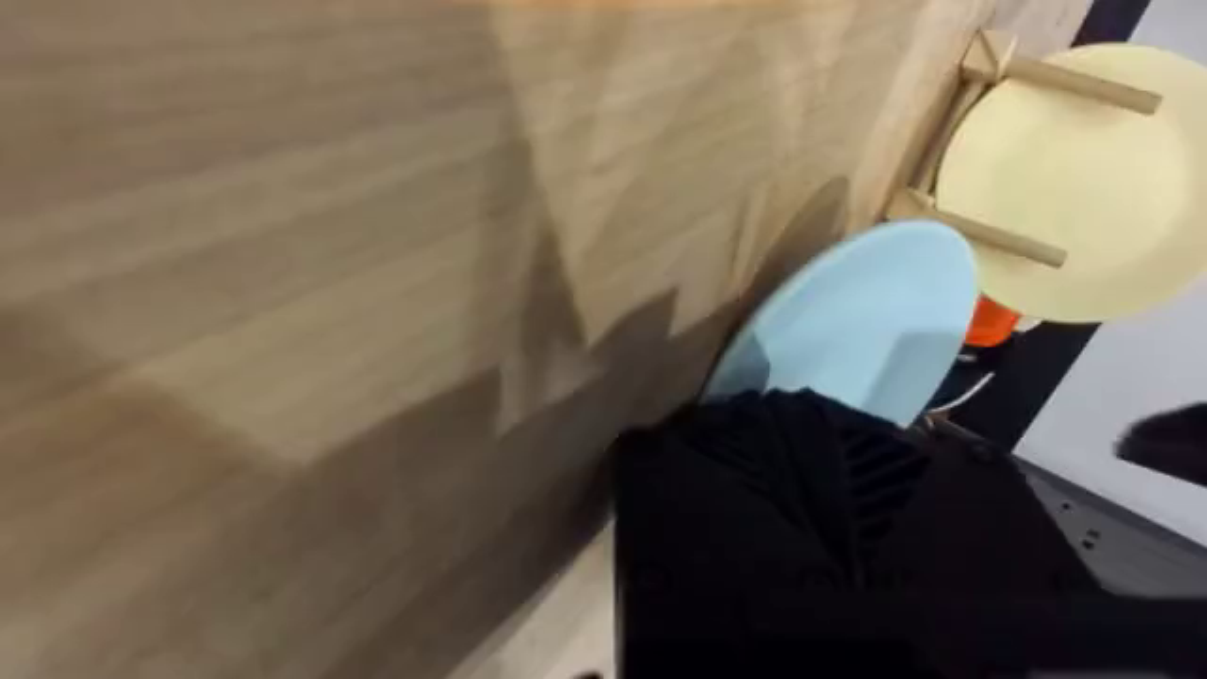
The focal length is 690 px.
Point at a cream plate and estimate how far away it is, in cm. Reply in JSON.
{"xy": [1075, 180], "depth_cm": 28.8}
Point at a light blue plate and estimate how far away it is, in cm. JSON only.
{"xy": [849, 321], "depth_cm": 20.7}
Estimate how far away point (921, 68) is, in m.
0.237
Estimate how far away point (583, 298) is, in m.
0.108
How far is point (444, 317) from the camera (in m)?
0.080
